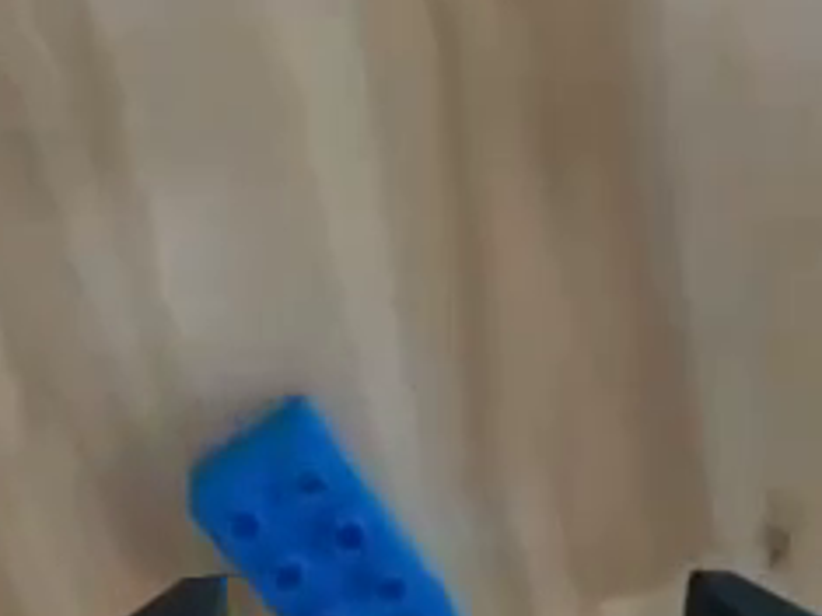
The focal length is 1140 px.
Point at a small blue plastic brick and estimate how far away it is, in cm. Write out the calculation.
Position in the image: (306, 530)
Edges: (264, 597), (384, 511)
Span in the image = sqrt((384 - 264)^2 + (597 - 511)^2) = 148 px
Actual span: about 3.2 cm
Distance = focal length * actual span / span in the image = 1140 * 3.2 / 148 = 24.6 cm
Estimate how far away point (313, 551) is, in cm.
24.9
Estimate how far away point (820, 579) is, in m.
0.295
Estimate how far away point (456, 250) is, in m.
0.249
